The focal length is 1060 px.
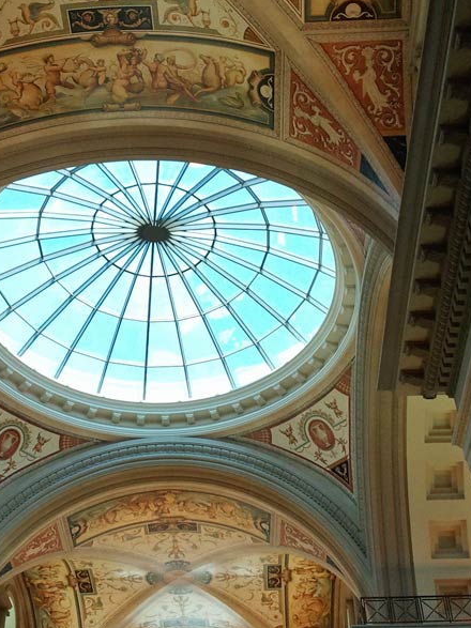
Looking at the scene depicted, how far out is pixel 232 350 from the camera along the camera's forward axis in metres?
18.0

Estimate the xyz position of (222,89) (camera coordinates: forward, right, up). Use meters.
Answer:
(11.30, -0.14, 2.39)

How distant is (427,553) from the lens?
50.5ft

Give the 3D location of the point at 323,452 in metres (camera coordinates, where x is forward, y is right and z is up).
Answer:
(16.24, 1.35, -2.11)

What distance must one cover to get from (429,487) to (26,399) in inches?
248

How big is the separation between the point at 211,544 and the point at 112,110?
932 cm

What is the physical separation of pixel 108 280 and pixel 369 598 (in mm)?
6711

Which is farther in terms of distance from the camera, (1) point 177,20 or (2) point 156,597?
(2) point 156,597

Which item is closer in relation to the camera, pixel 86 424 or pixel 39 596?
pixel 86 424

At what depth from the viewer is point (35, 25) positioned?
10.9 metres

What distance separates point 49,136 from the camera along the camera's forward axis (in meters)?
11.5

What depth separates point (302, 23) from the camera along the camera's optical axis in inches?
417

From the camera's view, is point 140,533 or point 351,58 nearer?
point 351,58

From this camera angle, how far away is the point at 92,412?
1693 cm

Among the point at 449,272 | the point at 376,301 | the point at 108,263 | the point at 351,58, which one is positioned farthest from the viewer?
the point at 108,263

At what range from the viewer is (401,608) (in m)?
14.8

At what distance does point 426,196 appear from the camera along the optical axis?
8111 millimetres

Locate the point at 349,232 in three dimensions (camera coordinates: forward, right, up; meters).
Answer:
(14.55, 1.55, 1.11)

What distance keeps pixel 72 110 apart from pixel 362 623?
25.8 ft

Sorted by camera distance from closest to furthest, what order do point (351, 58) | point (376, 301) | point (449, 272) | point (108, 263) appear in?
point (449, 272), point (351, 58), point (376, 301), point (108, 263)

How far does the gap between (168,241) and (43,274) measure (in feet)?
7.07

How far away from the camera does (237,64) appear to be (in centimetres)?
1107

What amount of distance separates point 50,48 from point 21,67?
0.37 metres
